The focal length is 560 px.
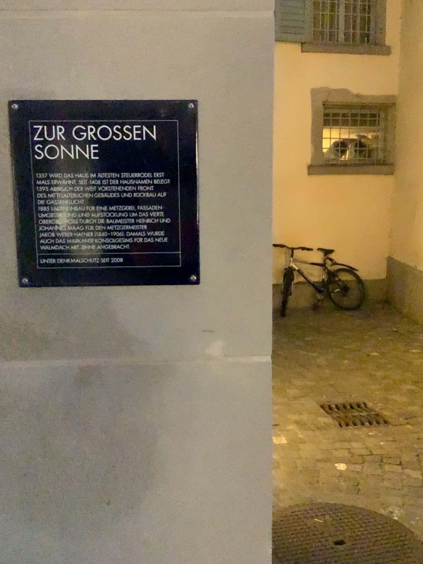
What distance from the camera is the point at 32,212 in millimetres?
857

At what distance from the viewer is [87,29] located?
0.82 meters

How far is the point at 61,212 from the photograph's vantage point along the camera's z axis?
86 cm

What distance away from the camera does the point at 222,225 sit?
872mm

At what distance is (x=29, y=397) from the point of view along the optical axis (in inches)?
35.7

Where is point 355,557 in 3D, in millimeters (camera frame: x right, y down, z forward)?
(586, 1119, 2335)

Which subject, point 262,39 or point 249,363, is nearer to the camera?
point 262,39

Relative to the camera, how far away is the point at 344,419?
154 inches

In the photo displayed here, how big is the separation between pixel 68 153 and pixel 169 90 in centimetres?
18

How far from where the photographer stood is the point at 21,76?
2.72ft

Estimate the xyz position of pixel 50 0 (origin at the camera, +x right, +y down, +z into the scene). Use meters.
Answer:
(-0.24, -0.41, 0.81)

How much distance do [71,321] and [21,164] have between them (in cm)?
25

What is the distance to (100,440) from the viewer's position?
3.02 ft

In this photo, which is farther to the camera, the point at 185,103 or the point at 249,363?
the point at 249,363

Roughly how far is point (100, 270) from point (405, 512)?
94.4 inches

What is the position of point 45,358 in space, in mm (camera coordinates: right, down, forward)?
(-264, 121, 898)

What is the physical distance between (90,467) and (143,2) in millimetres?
724

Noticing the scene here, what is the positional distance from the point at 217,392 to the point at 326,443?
281 cm

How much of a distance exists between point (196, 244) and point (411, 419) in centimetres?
347

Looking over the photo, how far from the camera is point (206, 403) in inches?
36.1
